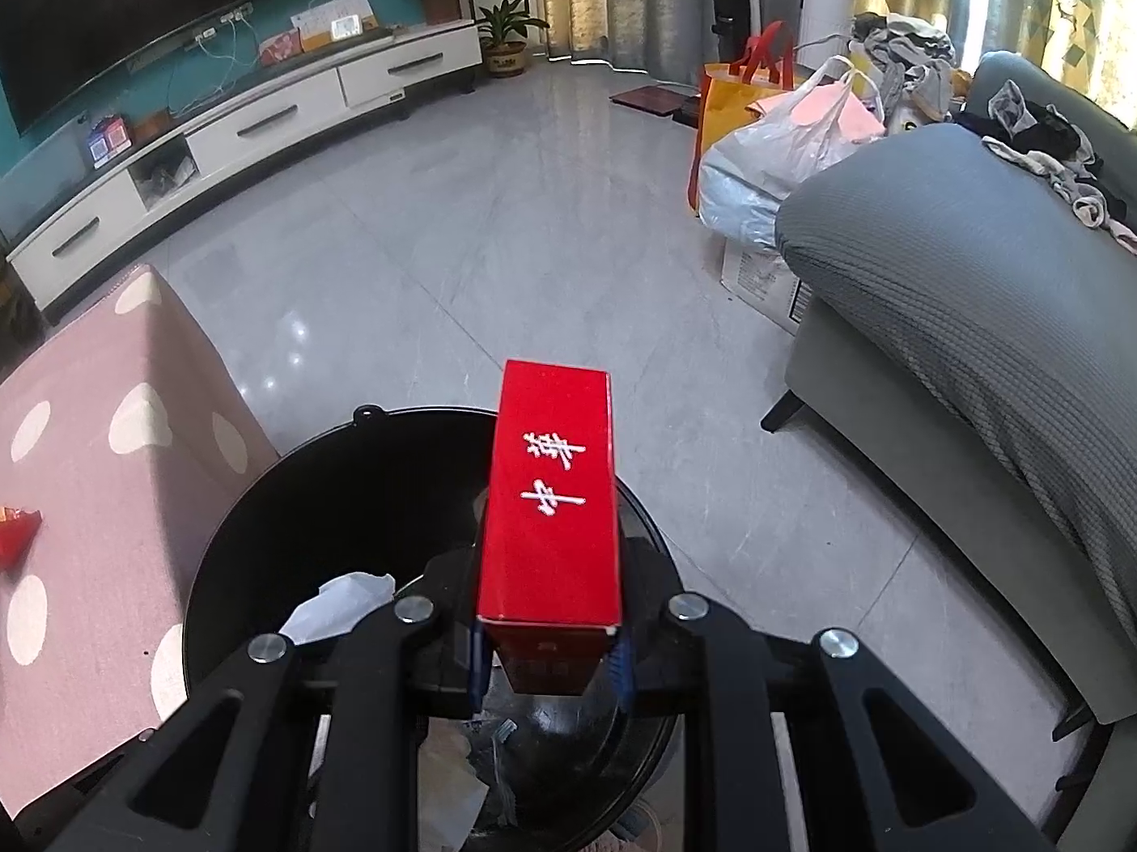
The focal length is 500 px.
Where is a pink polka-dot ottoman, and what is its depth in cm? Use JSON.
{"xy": [139, 434], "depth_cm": 25.0}
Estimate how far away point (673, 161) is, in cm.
132.1
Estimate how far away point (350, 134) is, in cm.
170.7
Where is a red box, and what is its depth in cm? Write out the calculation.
Position in the image: (549, 561)
Edge pixels: (485, 527), (617, 527)
Size in pixels = 617 - 485 = 132 px
Physical size: about 2.4 cm
Distance from the camera = focal length * physical size / size in pixels = 500 * 2.4 / 132 = 9.1 cm
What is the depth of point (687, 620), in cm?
7.5
